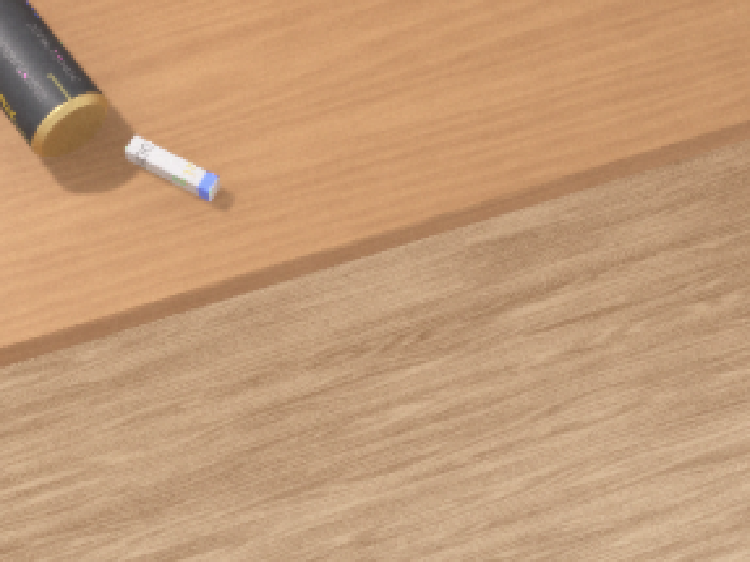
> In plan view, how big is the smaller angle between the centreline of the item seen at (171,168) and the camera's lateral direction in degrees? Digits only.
28
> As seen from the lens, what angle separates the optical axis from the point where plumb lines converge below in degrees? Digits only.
20
